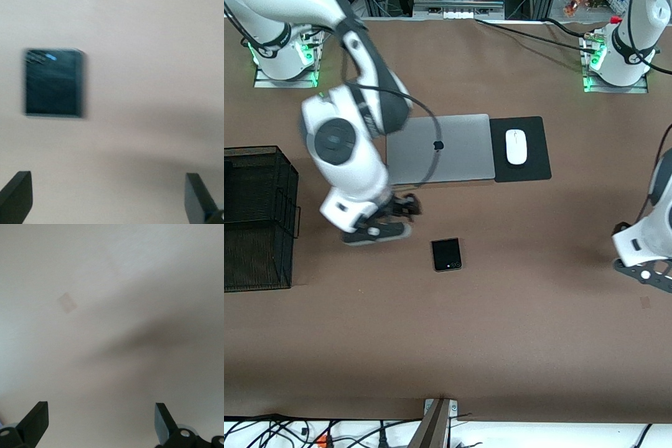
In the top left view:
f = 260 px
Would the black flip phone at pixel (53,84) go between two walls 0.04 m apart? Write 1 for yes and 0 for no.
0
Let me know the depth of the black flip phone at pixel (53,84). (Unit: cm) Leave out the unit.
32.7
